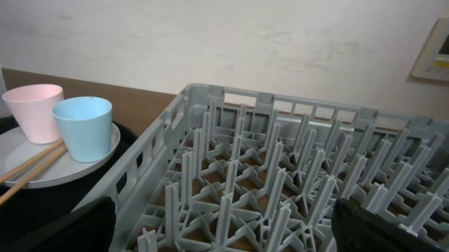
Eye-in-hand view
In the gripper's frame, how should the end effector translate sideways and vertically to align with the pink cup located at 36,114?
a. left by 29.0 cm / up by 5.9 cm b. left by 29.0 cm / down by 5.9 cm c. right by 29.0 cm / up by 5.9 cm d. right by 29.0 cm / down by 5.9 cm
b. left by 29.0 cm / down by 5.9 cm
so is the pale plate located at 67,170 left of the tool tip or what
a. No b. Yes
b. Yes
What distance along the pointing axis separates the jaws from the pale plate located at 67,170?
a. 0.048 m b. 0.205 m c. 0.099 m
b. 0.205 m
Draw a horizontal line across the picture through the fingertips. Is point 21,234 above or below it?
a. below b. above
a. below
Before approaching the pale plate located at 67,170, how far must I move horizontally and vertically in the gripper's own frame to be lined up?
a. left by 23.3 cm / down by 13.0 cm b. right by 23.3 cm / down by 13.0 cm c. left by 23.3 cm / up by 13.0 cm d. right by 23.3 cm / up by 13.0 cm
a. left by 23.3 cm / down by 13.0 cm
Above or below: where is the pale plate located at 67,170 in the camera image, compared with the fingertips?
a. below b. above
b. above
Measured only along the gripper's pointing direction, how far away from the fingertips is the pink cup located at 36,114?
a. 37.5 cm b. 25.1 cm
b. 25.1 cm
